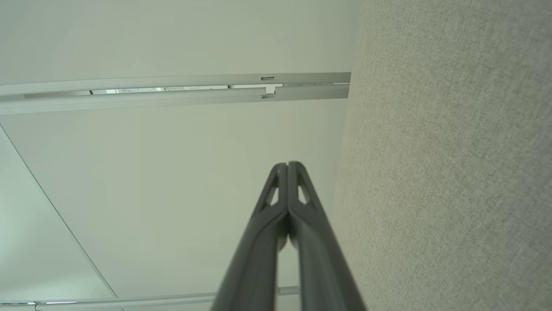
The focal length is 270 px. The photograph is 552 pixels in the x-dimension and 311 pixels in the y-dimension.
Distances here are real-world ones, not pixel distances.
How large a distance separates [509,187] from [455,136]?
4.5 cm

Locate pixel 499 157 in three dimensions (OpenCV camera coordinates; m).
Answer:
(0.120, 0.001, 0.139)

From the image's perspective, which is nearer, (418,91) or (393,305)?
(418,91)

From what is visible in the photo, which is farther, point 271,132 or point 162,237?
point 162,237

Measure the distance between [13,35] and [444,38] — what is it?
2.671 ft

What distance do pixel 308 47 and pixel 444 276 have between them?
0.532 metres

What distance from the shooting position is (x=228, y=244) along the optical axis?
948 mm

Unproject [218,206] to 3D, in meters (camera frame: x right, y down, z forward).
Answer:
(-0.183, 0.160, 0.848)

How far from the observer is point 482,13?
144 millimetres

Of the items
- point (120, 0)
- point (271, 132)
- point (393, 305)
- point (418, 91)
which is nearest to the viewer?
point (418, 91)

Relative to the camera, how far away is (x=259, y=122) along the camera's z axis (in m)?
0.697

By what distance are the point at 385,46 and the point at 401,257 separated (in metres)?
0.203

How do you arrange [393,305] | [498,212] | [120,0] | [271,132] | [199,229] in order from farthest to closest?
[199,229] > [271,132] > [120,0] > [393,305] > [498,212]

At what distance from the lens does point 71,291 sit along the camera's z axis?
1.029 metres

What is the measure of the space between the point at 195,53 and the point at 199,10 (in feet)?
0.302

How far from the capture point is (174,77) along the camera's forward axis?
2.049 feet

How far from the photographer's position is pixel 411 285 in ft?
0.779

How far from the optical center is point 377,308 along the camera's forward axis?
0.318 m

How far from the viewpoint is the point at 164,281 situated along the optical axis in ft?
3.415

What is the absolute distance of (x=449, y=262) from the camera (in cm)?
18.4

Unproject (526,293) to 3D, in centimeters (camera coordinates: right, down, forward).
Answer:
(12.6, 7.0, 12.9)

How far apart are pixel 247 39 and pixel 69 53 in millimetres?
403
